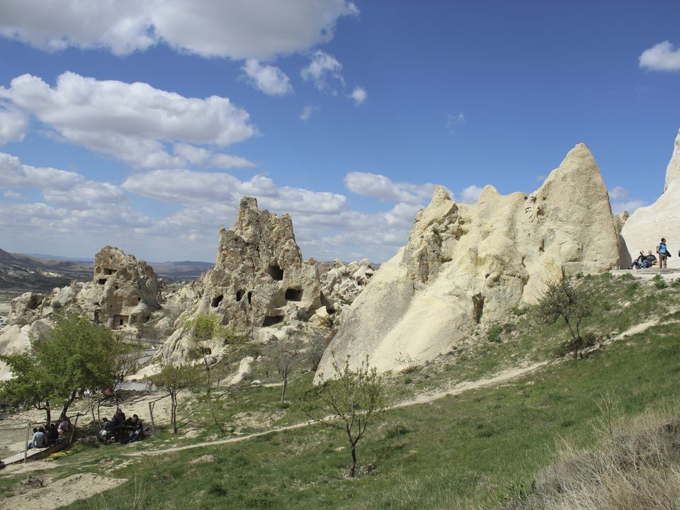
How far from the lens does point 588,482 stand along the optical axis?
5.45 m

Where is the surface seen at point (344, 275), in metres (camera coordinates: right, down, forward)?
(0.75, 3.42, 79.75)

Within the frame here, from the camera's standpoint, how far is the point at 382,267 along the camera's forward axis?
97.1 feet

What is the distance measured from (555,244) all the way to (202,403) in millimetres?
20848

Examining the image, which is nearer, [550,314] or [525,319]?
[550,314]

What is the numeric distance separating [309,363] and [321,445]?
1591 cm

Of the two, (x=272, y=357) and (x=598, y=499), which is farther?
(x=272, y=357)

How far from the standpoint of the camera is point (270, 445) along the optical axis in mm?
17250

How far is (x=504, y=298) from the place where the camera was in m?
25.0

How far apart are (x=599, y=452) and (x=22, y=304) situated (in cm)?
7211

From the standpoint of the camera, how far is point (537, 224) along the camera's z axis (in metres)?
27.2

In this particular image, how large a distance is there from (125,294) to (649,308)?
54.7m

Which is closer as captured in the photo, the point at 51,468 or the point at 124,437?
the point at 51,468

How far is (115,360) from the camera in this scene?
1141 inches

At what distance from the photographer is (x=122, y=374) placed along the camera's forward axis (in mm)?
27672

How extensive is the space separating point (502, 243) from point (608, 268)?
521 cm

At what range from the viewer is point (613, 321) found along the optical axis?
19.3m

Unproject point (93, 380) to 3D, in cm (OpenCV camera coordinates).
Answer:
(-1188, 604, 2353)

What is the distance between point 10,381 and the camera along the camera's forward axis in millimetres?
22453

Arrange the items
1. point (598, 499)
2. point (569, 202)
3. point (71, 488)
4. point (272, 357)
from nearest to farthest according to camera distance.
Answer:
point (598, 499) → point (71, 488) → point (569, 202) → point (272, 357)

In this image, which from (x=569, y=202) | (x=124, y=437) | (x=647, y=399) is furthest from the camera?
(x=569, y=202)

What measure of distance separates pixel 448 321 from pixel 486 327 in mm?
1826

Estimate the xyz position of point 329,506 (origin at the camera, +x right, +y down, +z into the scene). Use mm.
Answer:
(-220, 5377, 10438)
